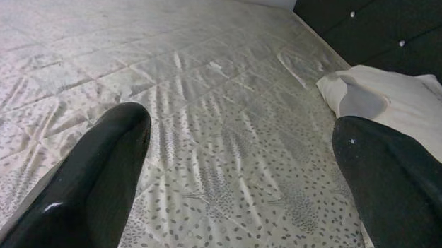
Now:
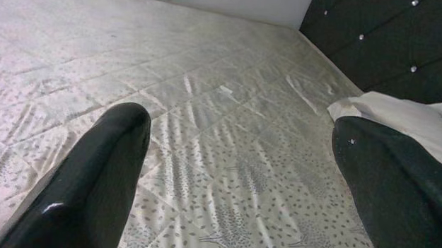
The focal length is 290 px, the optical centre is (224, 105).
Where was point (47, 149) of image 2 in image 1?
[39, 117]
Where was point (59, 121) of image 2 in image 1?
[50, 92]
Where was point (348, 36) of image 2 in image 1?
[340, 14]
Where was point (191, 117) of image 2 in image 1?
[179, 90]
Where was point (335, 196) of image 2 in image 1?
[318, 161]
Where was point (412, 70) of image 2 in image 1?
[401, 44]
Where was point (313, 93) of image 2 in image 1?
[303, 69]
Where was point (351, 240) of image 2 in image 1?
[330, 199]
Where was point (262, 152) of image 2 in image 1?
[248, 122]
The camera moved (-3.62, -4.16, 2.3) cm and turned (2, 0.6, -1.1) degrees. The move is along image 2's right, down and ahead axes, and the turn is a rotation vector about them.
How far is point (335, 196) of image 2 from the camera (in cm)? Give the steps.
In image 1: (318, 161)
Lens distortion: small
Corrected for the turn = (318, 161) rotated by (-2, -0.6, 1.1) degrees = (314, 173)
Shift in y = 173 - 196 = -23 px
Pixels from centre = 173 - 105 = 68 px
Depth = (focal length * move down - pixels from centre * move ahead) / shift = (290 * (-4.16) - 68 * 2.3) / (-23) = (-1206.4 - 156.4) / (-23) = -1362.8 / (-23) = 59.3 cm
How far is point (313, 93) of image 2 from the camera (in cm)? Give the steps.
In image 1: (303, 69)
Lens distortion: small
Corrected for the turn = (303, 69) rotated by (-2, -0.6, 1.1) degrees = (300, 81)
Shift in x = 300 - 313 = -13 px
Pixels from centre = 300 - 224 = 76 px
Depth = (focal length * move right - pixels from centre * move ahead) / shift = (290 * (-3.62) - 76 * 2.3) / (-13) = (-1049.8 - 174.8) / (-13) = -1224.6 / (-13) = 94.2 cm
